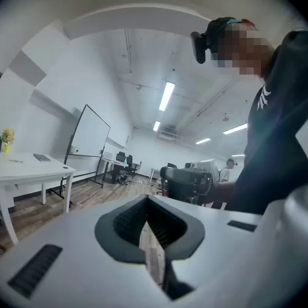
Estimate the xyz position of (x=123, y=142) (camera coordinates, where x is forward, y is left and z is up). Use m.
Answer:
(3.602, 1.255, 0.464)

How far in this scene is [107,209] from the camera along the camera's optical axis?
6.5 cm

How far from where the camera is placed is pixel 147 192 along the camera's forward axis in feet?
8.080

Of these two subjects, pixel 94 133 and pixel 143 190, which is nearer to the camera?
pixel 94 133

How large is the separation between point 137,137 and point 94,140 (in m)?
3.206

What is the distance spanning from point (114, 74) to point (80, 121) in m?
1.284

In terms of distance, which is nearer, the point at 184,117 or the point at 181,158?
the point at 184,117

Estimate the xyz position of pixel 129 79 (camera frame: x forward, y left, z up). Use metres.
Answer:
(1.668, 0.523, 1.698)

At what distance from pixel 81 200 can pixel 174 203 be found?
167.0 centimetres

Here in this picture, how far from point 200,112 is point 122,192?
3023mm

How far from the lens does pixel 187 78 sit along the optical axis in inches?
57.23

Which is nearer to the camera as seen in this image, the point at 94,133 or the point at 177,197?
the point at 177,197

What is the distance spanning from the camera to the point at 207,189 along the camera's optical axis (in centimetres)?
18.7

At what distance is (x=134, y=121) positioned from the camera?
3.894 m

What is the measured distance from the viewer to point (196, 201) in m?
0.198

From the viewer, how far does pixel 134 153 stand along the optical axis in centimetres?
444.6

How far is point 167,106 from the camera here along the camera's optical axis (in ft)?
8.394
